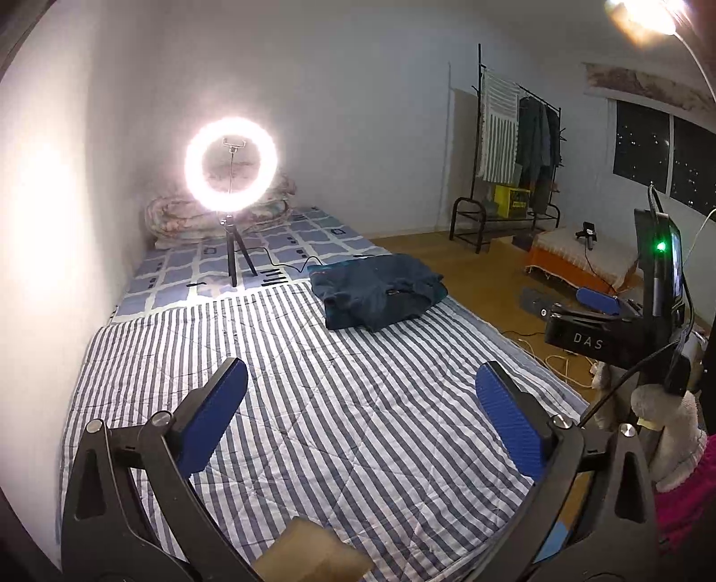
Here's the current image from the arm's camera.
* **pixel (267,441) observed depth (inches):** 13.2
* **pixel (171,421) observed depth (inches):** 2.6
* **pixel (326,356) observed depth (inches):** 20.4
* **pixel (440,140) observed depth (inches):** 81.3
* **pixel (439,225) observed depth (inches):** 96.2
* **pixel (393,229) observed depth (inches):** 87.6
